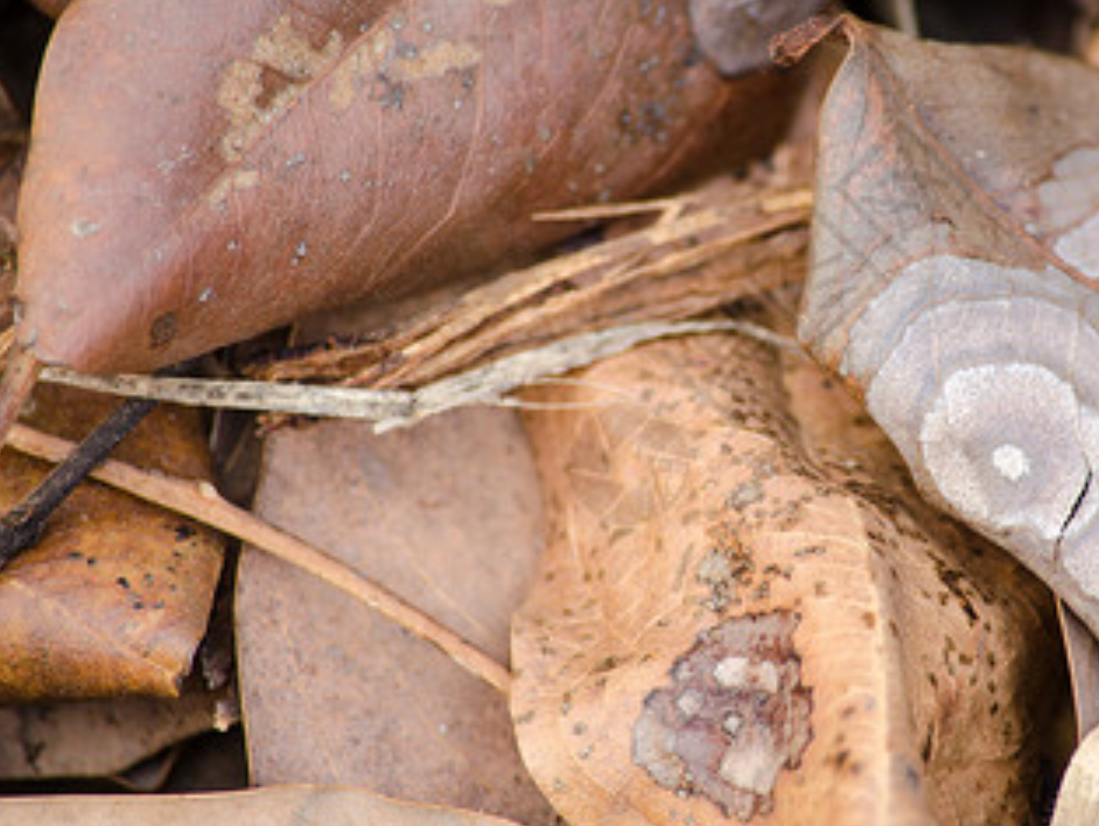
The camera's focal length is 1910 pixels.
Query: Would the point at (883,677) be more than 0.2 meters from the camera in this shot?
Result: no
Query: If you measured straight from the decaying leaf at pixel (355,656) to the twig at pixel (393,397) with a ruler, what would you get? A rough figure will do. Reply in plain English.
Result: Approximately 0.02 meters.
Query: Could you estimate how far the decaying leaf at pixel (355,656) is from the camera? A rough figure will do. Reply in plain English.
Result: About 0.15 meters from the camera.
